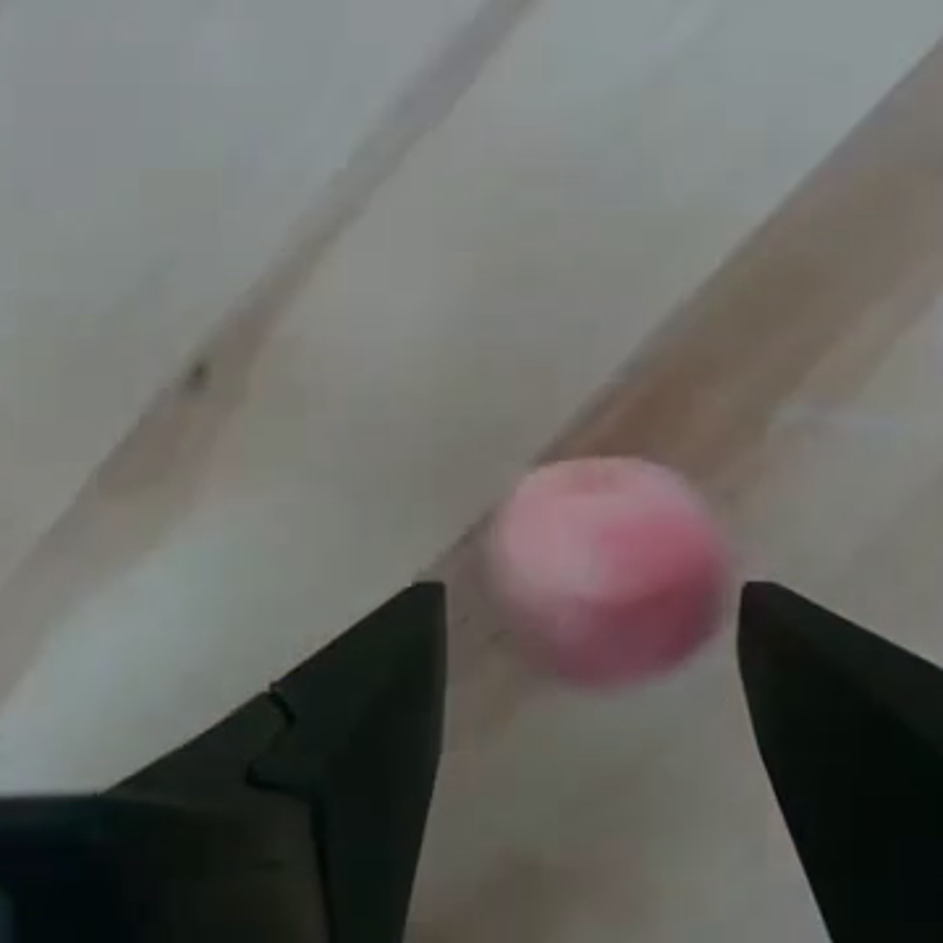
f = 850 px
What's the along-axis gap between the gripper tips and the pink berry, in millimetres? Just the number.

15

